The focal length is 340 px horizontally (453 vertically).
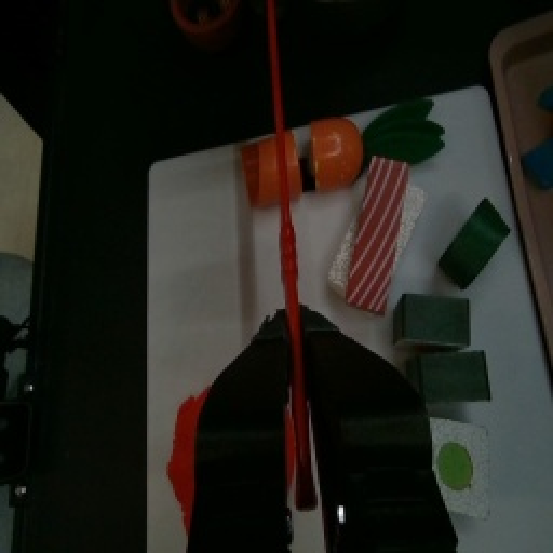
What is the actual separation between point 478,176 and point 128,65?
302 millimetres

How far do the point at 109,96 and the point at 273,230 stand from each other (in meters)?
0.189

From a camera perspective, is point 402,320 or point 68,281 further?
point 68,281

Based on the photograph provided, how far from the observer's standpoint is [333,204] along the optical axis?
244 millimetres

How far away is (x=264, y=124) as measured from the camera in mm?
271

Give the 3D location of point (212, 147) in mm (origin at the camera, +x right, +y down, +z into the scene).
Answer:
(-53, -77, 274)

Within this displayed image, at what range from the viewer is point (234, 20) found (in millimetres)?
272

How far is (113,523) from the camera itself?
22.7 centimetres

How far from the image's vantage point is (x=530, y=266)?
20.9cm

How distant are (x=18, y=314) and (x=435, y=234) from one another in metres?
0.333

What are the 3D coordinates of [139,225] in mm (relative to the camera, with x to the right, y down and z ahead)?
(-112, -30, 271)

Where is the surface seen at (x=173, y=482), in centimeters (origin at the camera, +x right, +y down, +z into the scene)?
(-6.9, 10.2, 22.1)

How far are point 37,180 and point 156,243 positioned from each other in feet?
0.458

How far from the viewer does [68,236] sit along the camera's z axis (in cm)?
28.3

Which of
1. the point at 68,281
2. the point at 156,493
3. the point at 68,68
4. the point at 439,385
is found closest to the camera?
the point at 439,385

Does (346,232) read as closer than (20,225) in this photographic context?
Yes

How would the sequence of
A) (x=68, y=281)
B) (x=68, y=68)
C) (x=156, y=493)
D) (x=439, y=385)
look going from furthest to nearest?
(x=68, y=68) > (x=68, y=281) > (x=156, y=493) > (x=439, y=385)

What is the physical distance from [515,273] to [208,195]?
217 mm

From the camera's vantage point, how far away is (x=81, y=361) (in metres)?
0.256

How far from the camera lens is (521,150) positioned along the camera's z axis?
0.230 m

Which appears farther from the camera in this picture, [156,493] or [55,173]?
[55,173]

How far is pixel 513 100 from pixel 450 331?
0.147m

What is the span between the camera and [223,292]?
0.245 m
